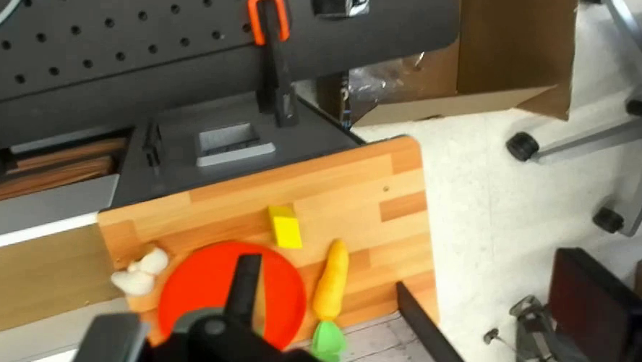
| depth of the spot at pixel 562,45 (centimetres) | 100.7 |
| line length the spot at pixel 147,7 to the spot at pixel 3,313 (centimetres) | 52.1 |
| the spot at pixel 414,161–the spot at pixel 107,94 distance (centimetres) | 37.1 |
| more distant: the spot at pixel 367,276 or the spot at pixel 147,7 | spot at pixel 367,276 |
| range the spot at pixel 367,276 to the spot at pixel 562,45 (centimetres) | 62.5 |
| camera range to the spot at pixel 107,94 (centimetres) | 43.3 |
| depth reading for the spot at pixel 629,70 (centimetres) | 147.8 |
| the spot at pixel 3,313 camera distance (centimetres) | 71.2 |
